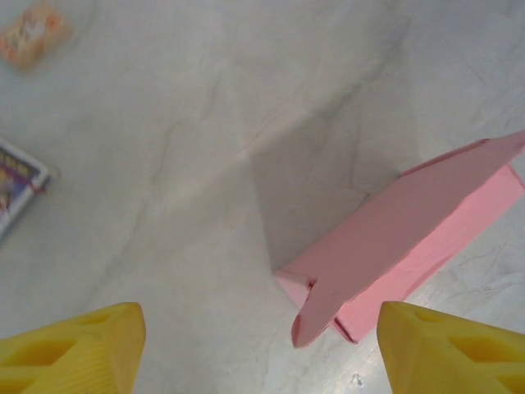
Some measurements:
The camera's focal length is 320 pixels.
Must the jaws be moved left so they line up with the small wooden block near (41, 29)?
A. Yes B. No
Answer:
A
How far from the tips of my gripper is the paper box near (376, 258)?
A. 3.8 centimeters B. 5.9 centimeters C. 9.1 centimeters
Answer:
C
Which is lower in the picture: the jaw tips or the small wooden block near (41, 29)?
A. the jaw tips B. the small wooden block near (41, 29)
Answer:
A
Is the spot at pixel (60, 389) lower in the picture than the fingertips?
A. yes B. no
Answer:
A
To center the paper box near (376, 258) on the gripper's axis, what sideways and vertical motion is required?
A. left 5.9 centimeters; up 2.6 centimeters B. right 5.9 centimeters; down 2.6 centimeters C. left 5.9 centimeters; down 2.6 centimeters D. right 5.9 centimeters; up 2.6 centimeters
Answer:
B
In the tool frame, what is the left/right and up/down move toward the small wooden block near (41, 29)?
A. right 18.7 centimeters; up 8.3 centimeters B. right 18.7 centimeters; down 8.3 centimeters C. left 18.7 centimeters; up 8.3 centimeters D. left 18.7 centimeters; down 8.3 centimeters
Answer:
C
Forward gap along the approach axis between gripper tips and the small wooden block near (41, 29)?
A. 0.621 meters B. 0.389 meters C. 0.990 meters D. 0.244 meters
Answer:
D
